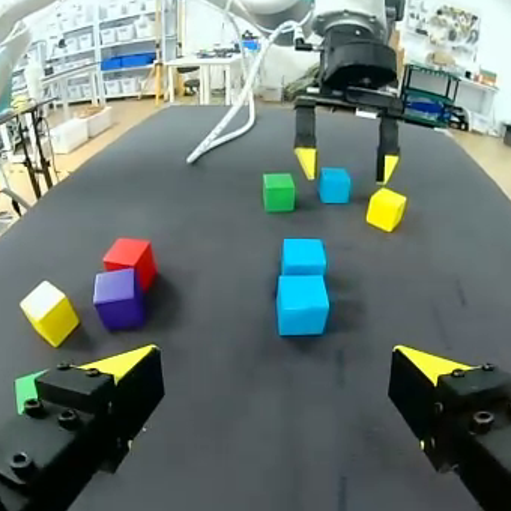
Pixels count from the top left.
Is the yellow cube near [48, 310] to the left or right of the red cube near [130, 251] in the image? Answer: left
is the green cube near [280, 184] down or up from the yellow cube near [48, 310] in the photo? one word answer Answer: up
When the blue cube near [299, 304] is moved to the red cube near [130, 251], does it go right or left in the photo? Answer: left
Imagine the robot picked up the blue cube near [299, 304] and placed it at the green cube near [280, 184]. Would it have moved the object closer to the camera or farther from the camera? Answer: farther
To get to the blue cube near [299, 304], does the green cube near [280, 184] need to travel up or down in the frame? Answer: down
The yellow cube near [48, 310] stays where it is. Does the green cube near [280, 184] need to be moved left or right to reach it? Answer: left
